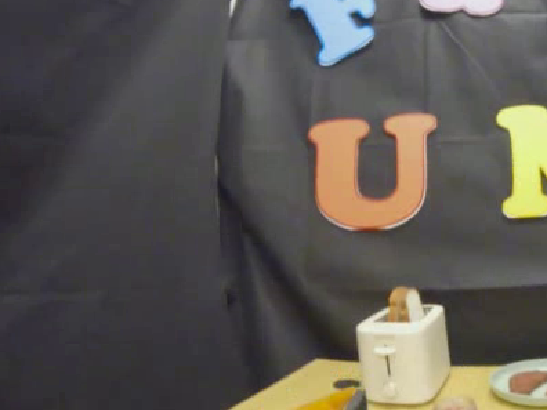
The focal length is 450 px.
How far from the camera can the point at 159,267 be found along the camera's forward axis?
3.492 ft

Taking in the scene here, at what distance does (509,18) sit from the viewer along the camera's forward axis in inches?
37.87

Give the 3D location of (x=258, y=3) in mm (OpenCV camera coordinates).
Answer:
(-107, -707, 1311)

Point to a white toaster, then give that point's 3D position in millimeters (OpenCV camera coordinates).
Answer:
[402, 352], at (199, 283, 695)

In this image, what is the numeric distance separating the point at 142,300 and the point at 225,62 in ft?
2.50

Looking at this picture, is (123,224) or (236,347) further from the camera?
(236,347)

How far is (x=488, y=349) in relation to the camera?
2.814 ft

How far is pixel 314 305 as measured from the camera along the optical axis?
3.558ft

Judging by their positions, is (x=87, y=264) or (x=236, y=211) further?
(x=236, y=211)

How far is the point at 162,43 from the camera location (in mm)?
1125

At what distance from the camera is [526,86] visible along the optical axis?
91.7 centimetres

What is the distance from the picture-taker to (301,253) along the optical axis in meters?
1.11

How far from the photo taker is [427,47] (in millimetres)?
1048

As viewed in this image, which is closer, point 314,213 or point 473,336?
point 473,336

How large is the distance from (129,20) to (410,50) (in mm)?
755

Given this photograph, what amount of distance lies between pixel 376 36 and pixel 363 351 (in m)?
0.90

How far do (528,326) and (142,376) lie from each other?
2.932 ft

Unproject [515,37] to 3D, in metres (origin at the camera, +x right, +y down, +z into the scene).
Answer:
(0.564, -0.499, 0.947)
